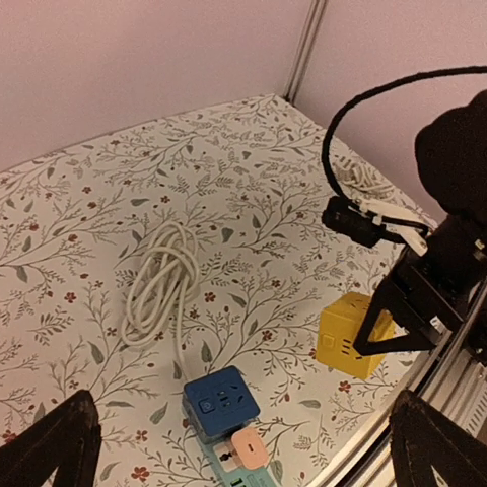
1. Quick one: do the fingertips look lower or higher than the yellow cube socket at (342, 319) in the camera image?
lower
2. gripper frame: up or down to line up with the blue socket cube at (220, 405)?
down
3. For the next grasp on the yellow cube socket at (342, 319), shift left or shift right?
right
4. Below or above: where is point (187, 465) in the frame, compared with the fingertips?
below
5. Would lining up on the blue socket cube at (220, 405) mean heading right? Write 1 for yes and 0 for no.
0
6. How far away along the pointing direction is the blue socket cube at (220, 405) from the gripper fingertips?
148 millimeters
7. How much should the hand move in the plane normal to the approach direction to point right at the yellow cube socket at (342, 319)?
89 millimeters to the right, 106 millimeters down
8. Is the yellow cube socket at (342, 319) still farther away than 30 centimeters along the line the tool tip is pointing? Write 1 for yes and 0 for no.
0
